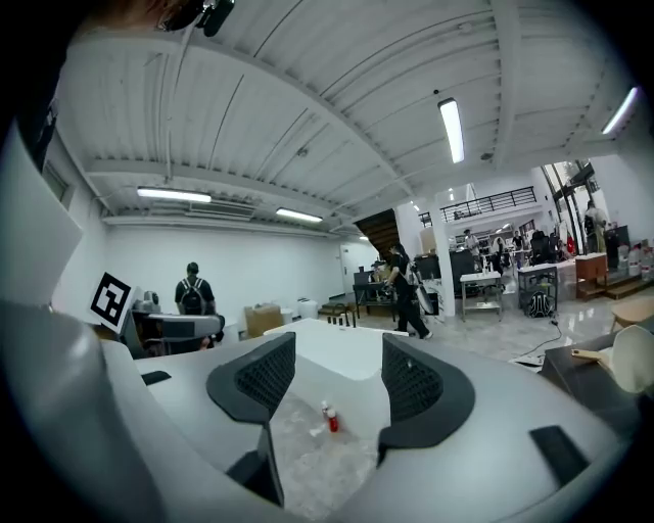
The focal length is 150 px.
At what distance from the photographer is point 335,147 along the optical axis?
1.854 meters

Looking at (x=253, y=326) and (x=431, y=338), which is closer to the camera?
(x=431, y=338)

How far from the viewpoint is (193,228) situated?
8.657ft

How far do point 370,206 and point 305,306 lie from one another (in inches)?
126.96

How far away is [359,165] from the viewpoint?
2313mm

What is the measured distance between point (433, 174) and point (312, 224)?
357.4cm

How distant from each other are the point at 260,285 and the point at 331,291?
2.574 meters

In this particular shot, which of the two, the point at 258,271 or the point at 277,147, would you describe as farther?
the point at 258,271

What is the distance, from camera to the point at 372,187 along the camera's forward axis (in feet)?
9.993

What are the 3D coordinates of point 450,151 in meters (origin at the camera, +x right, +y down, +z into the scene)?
(1.916, -1.816, 1.849)

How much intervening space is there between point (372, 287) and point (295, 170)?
9.186 feet

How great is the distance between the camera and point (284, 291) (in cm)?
414.4

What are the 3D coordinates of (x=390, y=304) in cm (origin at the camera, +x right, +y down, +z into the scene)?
(129.0, 96.1, 328.7)

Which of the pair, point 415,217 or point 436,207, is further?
point 415,217

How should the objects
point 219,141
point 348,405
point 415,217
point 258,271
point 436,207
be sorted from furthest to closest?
point 415,217 → point 258,271 → point 436,207 → point 219,141 → point 348,405

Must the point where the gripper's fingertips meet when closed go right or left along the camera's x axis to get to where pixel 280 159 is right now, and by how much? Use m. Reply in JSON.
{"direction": "left", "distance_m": 0.756}

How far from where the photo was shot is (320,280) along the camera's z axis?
5151mm

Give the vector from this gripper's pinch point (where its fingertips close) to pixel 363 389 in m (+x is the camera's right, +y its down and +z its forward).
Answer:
(0.187, 0.716, 0.661)

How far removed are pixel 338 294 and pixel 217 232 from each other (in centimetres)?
436.7

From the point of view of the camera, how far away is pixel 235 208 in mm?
2705

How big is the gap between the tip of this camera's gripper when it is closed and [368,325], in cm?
335.8

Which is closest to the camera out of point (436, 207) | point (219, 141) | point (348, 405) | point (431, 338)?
point (348, 405)

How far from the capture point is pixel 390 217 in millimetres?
4186

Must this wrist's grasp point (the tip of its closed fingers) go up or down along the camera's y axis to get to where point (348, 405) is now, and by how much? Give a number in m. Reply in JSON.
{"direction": "down", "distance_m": 0.901}

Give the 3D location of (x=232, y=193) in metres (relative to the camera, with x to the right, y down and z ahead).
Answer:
(-1.926, -1.313, 2.508)

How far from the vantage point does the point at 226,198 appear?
8.449 feet

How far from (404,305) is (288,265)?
10.712ft
